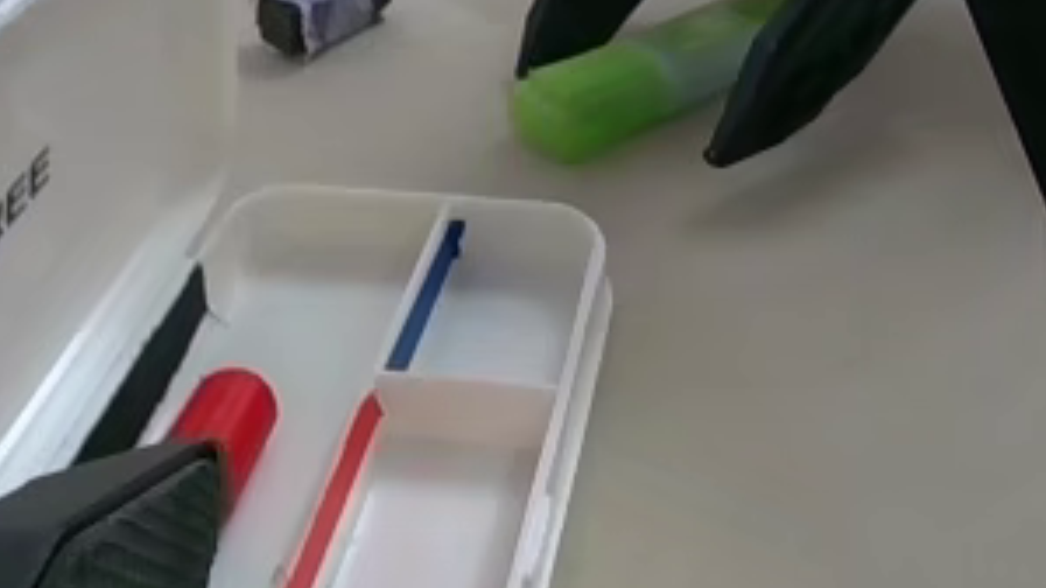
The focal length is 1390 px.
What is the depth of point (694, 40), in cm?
33.8
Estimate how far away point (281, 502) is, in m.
0.238
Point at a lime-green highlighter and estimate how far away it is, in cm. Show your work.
Position in the image: (641, 82)
Opposite edges: (645, 34), (677, 116)
Span in pixels = √((677 - 645)² + (116 - 34)²) = 88 px
Real span ≈ 2.1 cm
Depth = focal length × real span / span in pixels = 1390 × 2.1 / 88 = 33.2 cm
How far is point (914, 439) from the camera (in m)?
0.252
